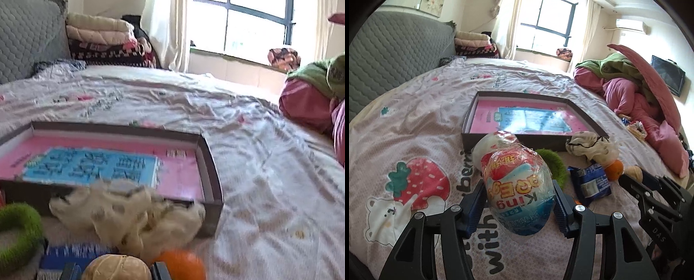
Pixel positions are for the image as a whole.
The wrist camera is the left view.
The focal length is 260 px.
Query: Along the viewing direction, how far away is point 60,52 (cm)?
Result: 169.9cm
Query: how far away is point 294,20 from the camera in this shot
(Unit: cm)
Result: 317.8cm
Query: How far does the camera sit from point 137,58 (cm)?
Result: 198.5cm
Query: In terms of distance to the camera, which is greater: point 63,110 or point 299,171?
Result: point 63,110
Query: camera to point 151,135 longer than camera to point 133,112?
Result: no
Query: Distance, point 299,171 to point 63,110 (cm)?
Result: 51.7cm
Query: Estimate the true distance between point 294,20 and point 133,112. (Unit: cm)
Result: 358.1cm
